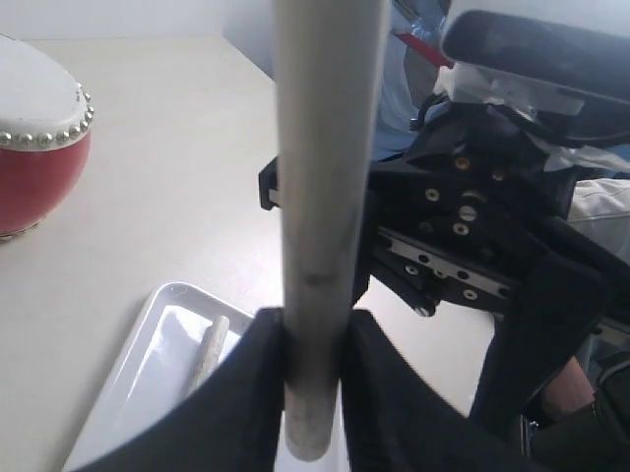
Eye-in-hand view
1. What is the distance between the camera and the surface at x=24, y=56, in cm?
34.5 cm
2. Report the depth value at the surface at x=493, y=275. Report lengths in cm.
16.4 cm
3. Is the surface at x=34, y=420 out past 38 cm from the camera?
nope
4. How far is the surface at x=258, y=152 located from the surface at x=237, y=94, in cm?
15.4 cm
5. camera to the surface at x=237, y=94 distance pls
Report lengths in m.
0.793 m
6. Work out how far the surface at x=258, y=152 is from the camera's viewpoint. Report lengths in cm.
69.2 cm
